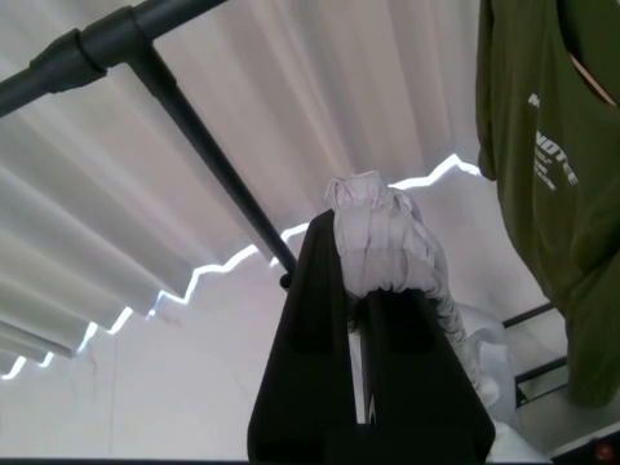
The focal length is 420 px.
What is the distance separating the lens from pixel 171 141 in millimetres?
1116

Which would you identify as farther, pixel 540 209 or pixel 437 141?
pixel 437 141

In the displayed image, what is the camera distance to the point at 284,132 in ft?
4.03

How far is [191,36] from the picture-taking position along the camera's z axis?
3.143ft

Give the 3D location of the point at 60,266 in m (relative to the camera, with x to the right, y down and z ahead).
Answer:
(-0.801, 0.111, 1.331)

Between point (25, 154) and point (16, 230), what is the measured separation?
0.27m

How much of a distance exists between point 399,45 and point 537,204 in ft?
2.28

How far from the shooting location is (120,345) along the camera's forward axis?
5.232 ft

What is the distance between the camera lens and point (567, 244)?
0.56 metres

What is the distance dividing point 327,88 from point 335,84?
2.4 centimetres

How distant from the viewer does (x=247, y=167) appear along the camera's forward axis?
129.9 centimetres

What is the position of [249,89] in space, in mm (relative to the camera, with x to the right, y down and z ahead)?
(-156, -374, 1096)

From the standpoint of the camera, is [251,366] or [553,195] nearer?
[553,195]

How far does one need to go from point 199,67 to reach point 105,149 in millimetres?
341

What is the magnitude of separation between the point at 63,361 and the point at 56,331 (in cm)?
15.2

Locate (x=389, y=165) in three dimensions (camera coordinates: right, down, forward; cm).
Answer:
(27.6, -22.9, 145.0)

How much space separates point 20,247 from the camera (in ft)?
4.05

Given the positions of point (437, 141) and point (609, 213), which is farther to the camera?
point (437, 141)

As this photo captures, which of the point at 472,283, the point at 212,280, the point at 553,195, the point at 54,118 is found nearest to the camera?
the point at 553,195

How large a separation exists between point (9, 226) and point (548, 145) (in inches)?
52.18

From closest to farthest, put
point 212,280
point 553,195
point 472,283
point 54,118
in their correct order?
1. point 553,195
2. point 54,118
3. point 472,283
4. point 212,280

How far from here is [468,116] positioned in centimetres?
133.3

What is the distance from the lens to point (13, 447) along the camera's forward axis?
151.1 centimetres
